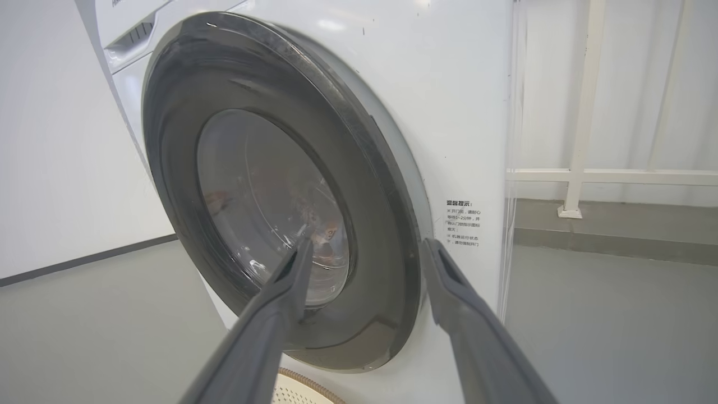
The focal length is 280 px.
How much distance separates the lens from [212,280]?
0.477 m

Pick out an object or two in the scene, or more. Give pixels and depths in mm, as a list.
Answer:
- door (387, 224): 224 mm

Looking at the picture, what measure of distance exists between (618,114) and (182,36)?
1.099 m

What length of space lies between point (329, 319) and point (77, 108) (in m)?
1.667

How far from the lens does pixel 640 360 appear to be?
53.3 cm

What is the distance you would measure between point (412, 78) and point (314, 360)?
37.1 centimetres

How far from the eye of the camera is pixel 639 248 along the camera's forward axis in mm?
816

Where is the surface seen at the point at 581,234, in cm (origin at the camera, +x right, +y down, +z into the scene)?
(70.9, 10.1, 86.3)

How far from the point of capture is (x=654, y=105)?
753 millimetres

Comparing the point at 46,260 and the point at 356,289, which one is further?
the point at 46,260

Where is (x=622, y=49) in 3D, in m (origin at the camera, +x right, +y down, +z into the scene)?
(0.738, -0.430, 0.735)

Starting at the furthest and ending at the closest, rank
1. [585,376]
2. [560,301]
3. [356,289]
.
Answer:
[560,301], [585,376], [356,289]

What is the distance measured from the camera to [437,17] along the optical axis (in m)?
0.188

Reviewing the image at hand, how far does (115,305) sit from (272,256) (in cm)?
99.5

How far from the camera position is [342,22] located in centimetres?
21.8

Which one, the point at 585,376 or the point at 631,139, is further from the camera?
the point at 631,139

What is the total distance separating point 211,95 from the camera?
29.7 centimetres

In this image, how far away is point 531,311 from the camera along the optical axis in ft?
2.293
